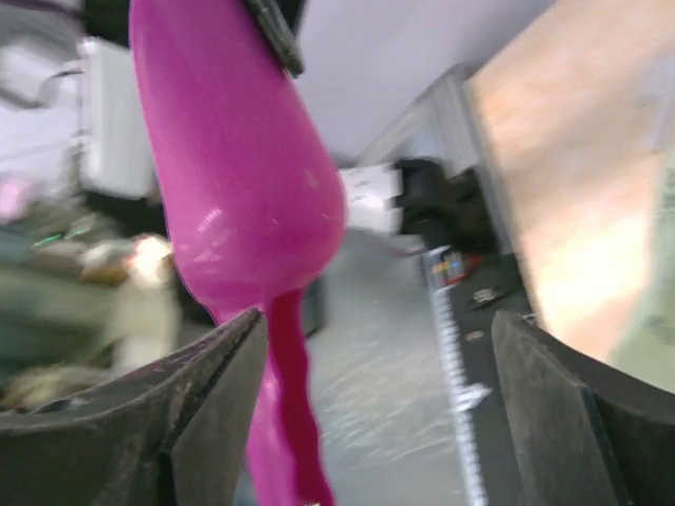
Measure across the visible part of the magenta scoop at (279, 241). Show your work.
Real size ~ 5.3 cm
Edge pixels: (176, 263), (343, 228)
Size in pixels = sqrt((343 - 176)**2 + (263 - 228)**2) = 171 px
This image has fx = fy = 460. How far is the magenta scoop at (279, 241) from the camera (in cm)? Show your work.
Distance = focal length * real size / size in pixels = 460 * 5.3 / 171 = 14.3 cm
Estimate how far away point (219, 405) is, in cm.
10.2
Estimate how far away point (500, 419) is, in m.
0.484
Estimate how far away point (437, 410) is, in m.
0.552
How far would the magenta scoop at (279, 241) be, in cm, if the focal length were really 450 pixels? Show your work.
Distance = focal length * real size / size in pixels = 450 * 5.3 / 171 = 13.9 cm
